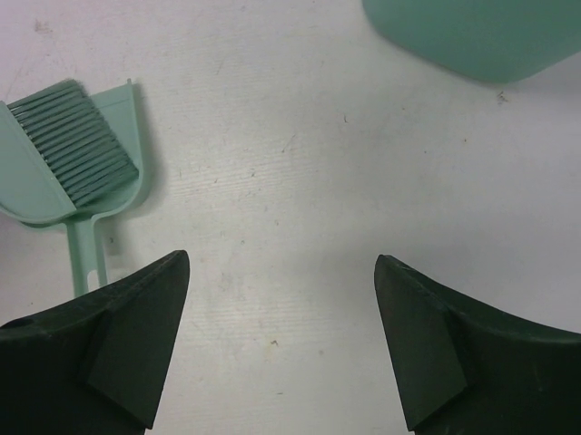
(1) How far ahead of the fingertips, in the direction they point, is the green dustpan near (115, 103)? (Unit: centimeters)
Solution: Roughly 22.8 centimeters.
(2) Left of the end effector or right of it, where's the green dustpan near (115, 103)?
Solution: Left.
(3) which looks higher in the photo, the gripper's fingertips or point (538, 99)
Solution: Point (538, 99).
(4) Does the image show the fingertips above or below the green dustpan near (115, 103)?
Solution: Below.
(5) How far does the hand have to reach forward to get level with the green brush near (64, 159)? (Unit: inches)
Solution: Roughly 6.9 inches.
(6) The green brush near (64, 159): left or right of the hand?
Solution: Left.
